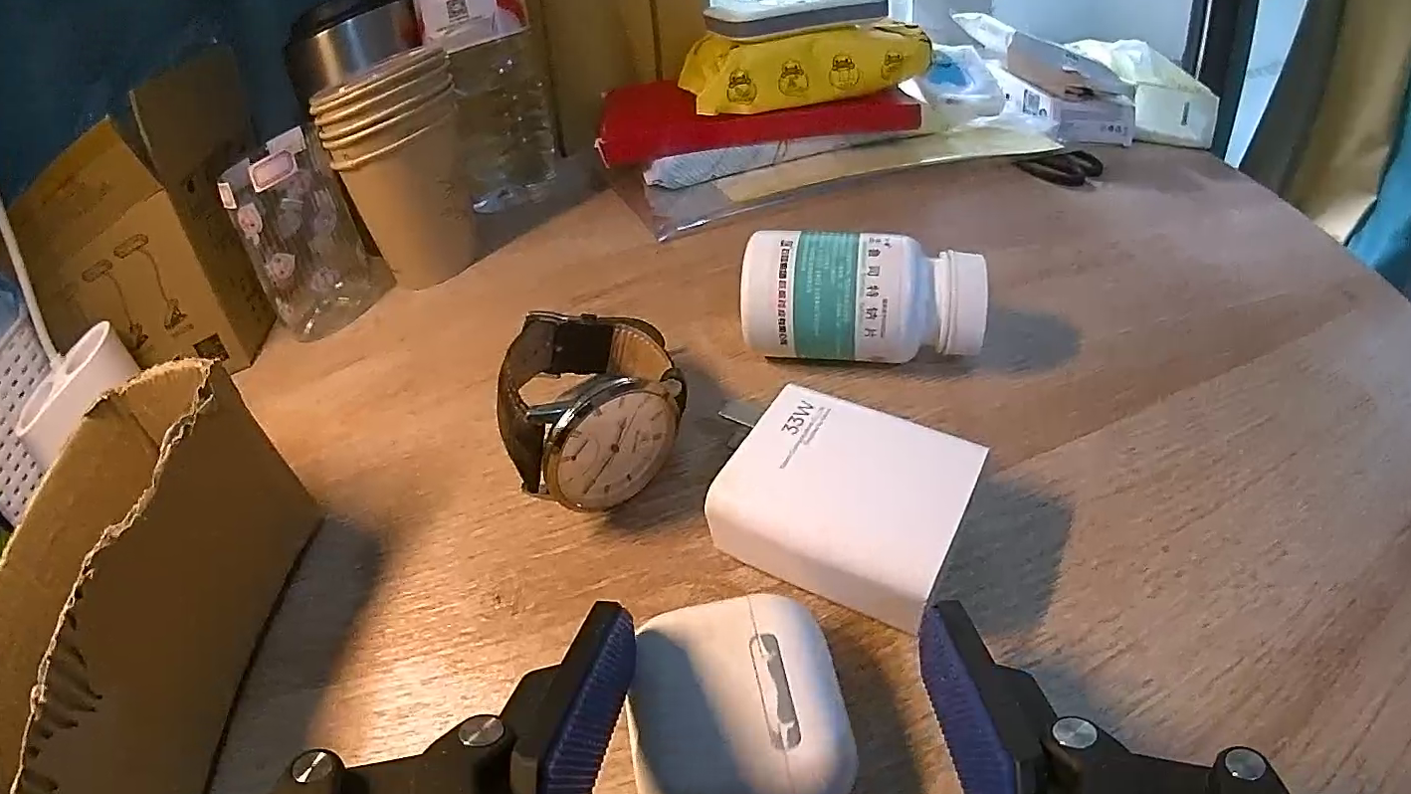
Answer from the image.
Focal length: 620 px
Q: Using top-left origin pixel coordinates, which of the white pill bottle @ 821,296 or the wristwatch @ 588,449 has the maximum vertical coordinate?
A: the wristwatch
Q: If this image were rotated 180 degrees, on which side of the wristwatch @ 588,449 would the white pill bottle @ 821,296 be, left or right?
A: left
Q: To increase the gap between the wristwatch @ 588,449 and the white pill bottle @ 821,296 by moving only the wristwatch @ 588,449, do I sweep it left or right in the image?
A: left
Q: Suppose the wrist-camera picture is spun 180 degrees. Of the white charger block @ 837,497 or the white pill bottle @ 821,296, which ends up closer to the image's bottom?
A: the white pill bottle
